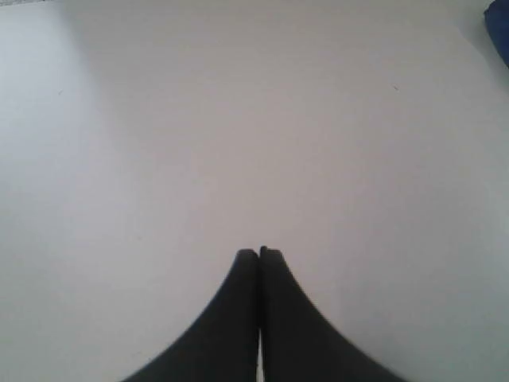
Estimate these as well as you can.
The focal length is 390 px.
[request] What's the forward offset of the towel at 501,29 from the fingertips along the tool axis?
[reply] Roughly 34.7 cm.
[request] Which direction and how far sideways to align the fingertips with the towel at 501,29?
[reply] Right by 26.2 cm.
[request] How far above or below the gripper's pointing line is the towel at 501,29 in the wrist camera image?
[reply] Up by 6.8 cm.
